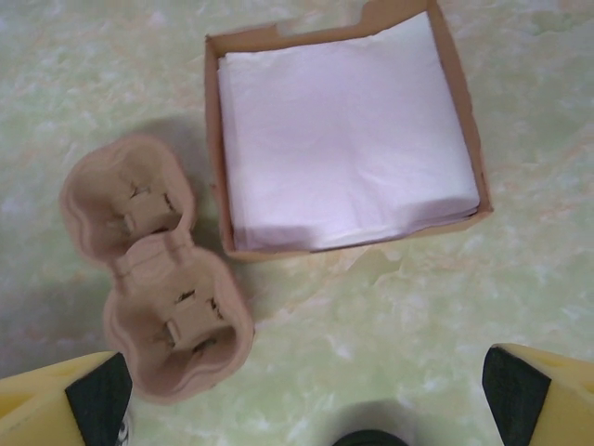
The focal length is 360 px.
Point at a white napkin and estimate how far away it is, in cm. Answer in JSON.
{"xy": [347, 153], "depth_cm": 32.3}
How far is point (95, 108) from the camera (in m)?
0.38
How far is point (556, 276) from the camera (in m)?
0.31
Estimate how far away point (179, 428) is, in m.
0.30
